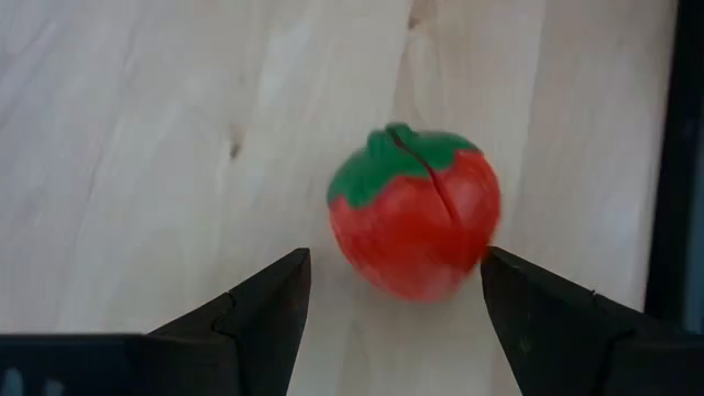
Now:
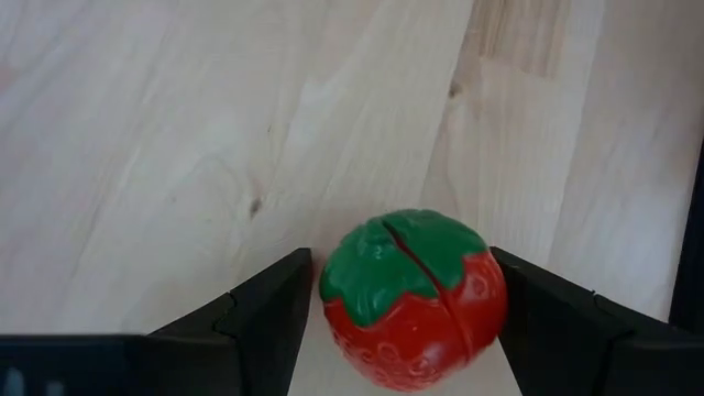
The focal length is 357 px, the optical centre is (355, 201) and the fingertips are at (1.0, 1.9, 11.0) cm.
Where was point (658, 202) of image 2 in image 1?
[629, 117]
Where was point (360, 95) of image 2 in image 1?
[323, 37]
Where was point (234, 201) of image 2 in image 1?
[216, 148]
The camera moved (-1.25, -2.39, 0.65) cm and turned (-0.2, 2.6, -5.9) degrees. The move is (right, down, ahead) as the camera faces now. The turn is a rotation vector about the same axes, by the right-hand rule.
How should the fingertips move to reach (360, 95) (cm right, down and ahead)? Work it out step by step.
In image 1: (323, 37)
Lens distortion: small
With the camera's turn undone = (323, 37) rotated by (0.2, -2.6, 5.9) degrees = (324, 32)
Disparity in y = 32 − 95 = -63 px
Pixels from centre = 32 − 201 = -169 px
Depth = (focal length × move down − pixels from centre × move ahead) ÷ disparity = (357 × (-2.39) − (-169) × 0.65) ÷ (-63) = (-853.23 − (-109.85)) ÷ (-63) = -743.38 ÷ (-63) = 11.8 cm
Right of the camera = (x − centre x) × depth ÷ focal length = (360 − 355) × 11.8 ÷ 357 = 0.2 cm
Down from the camera = (y − centre y) × depth ÷ focal length = (95 − 201) × 11.8 ÷ 357 = -3.5 cm
Offset = (right, down, depth) − fingertips = (0.2, -3.5, 11.8) − (1.0, 1.9, 11.0) = (-0.8, -5.4, 0.8) cm
Between the fingers? no
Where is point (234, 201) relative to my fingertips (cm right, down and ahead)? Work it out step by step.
In image 1: (216, 148)
Lens distortion: small
With the camera's turn undone = (216, 148) rotated by (0.2, -2.6, 5.9) degrees = (203, 131)
Disparity in y = 131 − 201 = -70 px
Pixels from centre = 131 − 201 = -70 px
Depth = (focal length × move down − pixels from centre × move ahead) ÷ disparity = (357 × (-2.39) − (-70) × 0.65) ÷ (-70) = (-853.23 − (-45.5)) ÷ (-70) = -807.73 ÷ (-70) = 11.5 cm
Right of the camera = (x − centre x) × depth ÷ focal length = (234 − 355) × 11.5 ÷ 357 = -3.9 cm
Down from the camera = (y − centre y) × depth ÷ focal length = (201 − 201) × 11.5 ÷ 357 = 0.0 cm
Offset = (right, down, depth) − fingertips = (-3.9, 0.0, 11.5) − (1.0, 1.9, 11.0) = (-4.9, -1.9, 0.5) cm
Between the fingers? maybe
